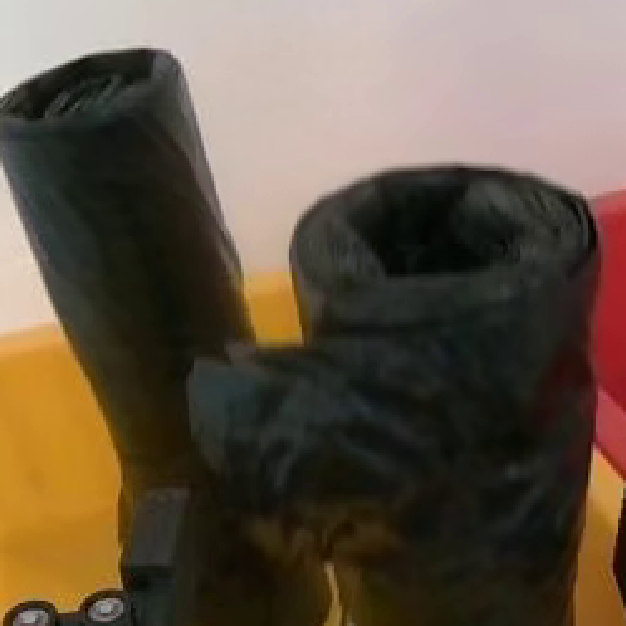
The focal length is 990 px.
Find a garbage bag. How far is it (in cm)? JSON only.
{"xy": [101, 149], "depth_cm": 19.6}
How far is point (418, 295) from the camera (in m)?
0.122
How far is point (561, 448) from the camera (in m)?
0.140
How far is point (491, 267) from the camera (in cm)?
13.7
